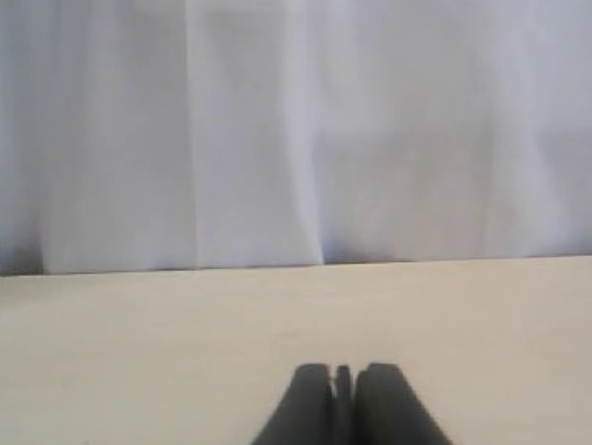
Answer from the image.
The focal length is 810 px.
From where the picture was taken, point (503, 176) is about 26.8 inches away.
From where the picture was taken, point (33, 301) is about 26.7 inches away.
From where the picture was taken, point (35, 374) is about 22.7 inches away.
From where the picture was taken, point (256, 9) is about 24.6 inches away.
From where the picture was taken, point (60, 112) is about 26.4 inches away.
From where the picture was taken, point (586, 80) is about 25.6 inches away.
